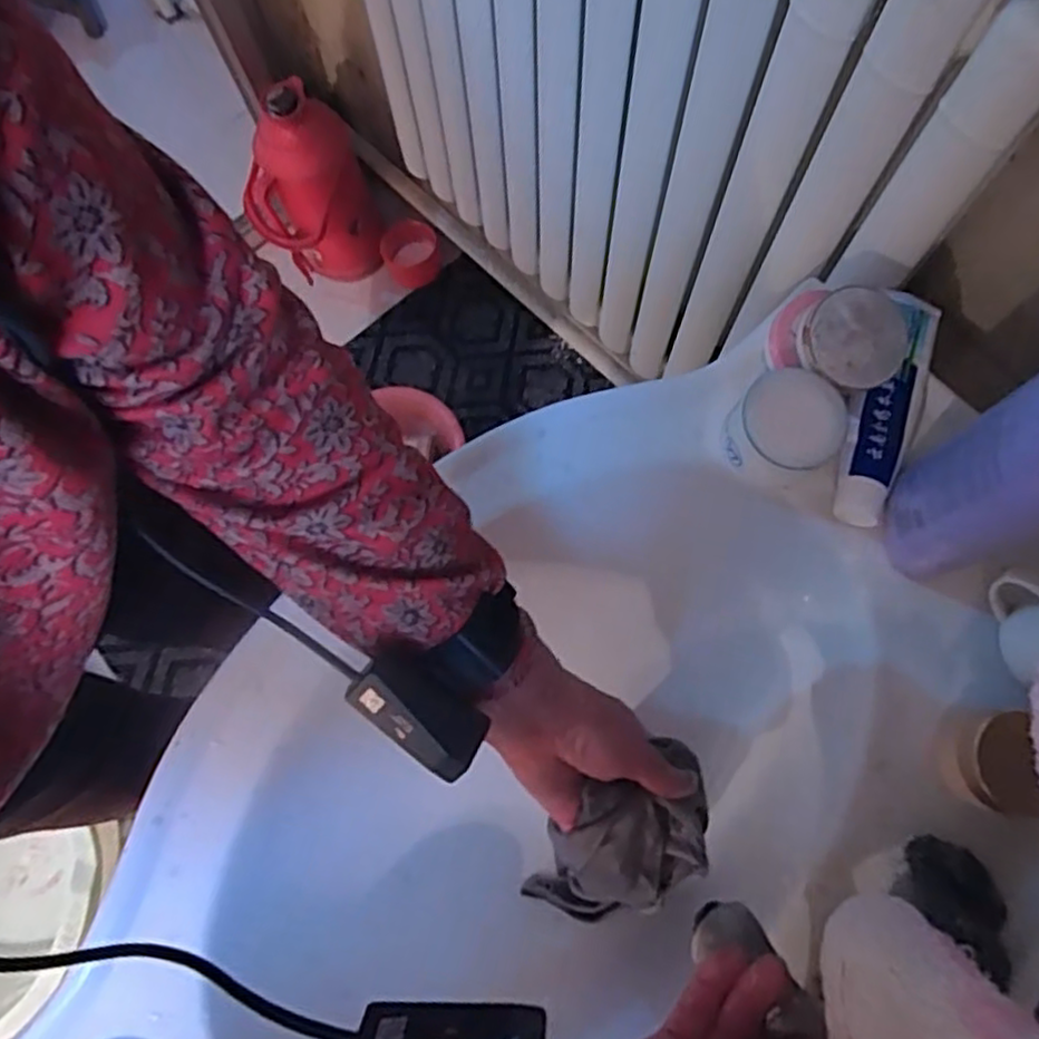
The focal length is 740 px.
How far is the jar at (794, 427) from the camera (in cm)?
53.1
